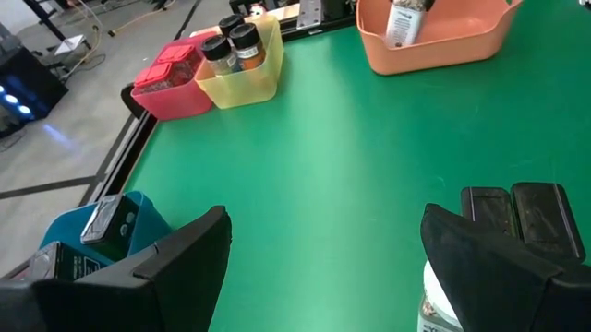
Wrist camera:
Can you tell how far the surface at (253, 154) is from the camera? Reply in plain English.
Around 0.44 m.
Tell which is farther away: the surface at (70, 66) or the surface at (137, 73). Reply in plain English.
The surface at (70, 66) is the more distant one.
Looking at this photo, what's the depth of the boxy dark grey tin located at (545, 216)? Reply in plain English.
0.19 m, roughly.
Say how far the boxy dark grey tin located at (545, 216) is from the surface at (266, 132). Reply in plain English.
approx 0.35 m
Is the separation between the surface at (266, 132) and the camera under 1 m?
Yes.
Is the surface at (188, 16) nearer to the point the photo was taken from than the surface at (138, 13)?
Yes.
